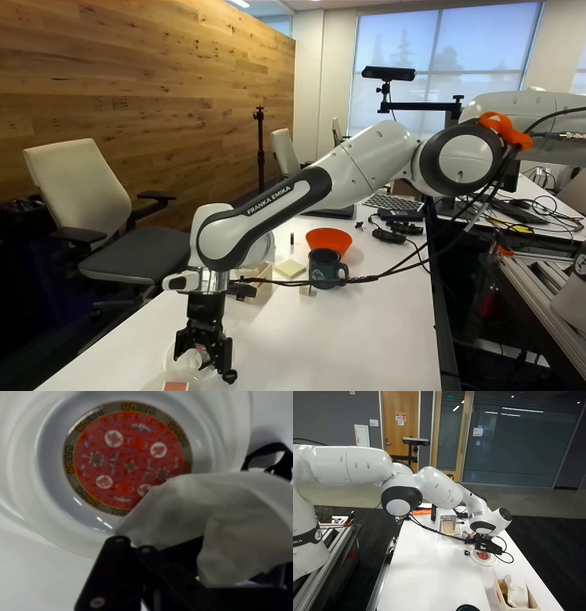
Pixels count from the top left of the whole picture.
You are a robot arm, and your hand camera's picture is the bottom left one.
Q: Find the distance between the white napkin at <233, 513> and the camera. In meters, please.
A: Roughly 0.129 m
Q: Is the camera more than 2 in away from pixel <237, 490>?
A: Yes
